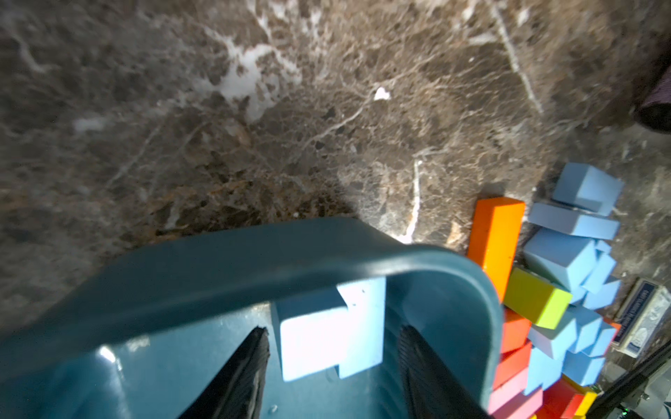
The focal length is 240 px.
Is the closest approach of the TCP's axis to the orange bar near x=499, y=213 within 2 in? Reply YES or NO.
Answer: NO
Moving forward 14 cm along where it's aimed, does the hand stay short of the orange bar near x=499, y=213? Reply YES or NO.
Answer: NO
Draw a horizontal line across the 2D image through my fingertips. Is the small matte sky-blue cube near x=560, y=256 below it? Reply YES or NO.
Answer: NO
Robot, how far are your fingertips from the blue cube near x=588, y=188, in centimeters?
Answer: 22.4 cm
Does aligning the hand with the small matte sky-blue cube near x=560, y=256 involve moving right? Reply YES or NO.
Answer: YES
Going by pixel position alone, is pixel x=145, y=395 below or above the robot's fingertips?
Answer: below
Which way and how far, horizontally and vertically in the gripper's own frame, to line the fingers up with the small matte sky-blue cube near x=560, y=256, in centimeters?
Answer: 17.3 cm to the right / 2.5 cm down
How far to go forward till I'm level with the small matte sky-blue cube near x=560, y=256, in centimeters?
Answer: 7.8 cm
